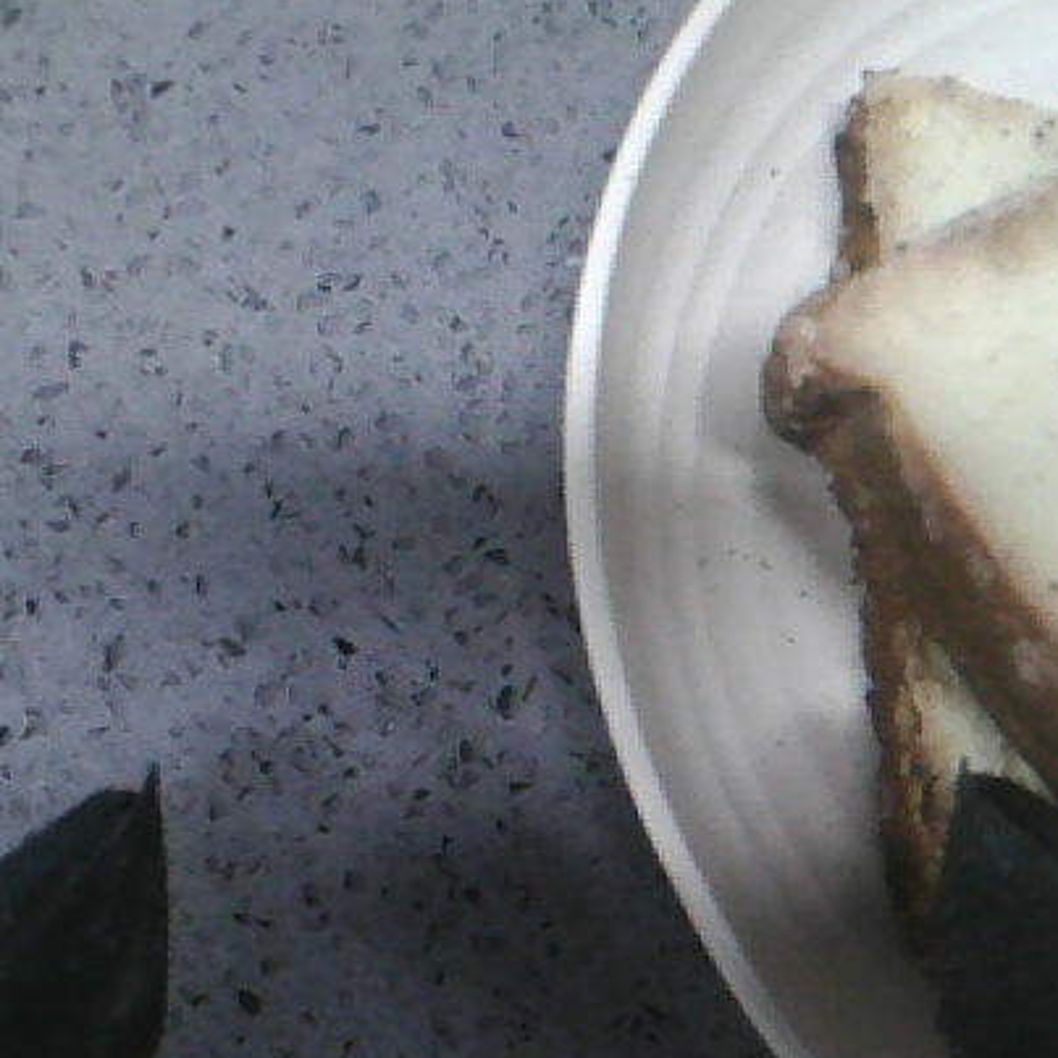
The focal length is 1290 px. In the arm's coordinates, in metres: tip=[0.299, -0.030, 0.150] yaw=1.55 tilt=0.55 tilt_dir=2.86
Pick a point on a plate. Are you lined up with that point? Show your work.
Plate: at (707, 531)
Going straight down, the gripper lands at: (487, 906)
Gap right in the image: about 0.025 m
Gap up in the image: about 0.045 m
Image right, in the arm's axes = (cos(yaw), sin(yaw)) = (cos(1.55), sin(1.55)) = (0.021, 1.000)
Image up, in the arm's axes = (-sin(yaw), cos(yaw)) = (-1.000, 0.021)
Move = gap right * image right + gap up * image up = 0.025 * (0.021, 1.000) + 0.045 * (-1.000, 0.021) = (-0.044, 0.026) m
Target = tip + move = (0.299, -0.030) + (-0.044, 0.026) = (0.255, -0.004) m
Length of the move = sqrt((-0.044)^2 + 0.026^2) = 0.051 m
Lined up (within 0.02 m)? 0.051 >= 0.02, so no
